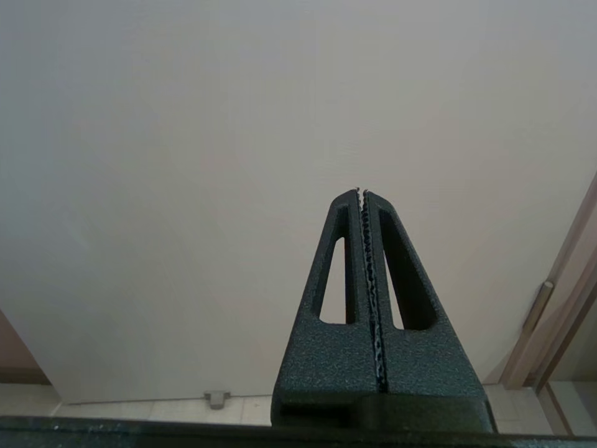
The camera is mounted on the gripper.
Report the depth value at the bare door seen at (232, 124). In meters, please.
0.487 meters
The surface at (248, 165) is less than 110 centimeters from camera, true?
yes
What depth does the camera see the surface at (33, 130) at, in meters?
0.503 meters
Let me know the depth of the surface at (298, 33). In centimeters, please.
42.4 centimeters
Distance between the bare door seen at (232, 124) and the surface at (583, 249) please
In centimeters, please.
52.9 centimeters
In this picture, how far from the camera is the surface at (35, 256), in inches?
24.7 inches
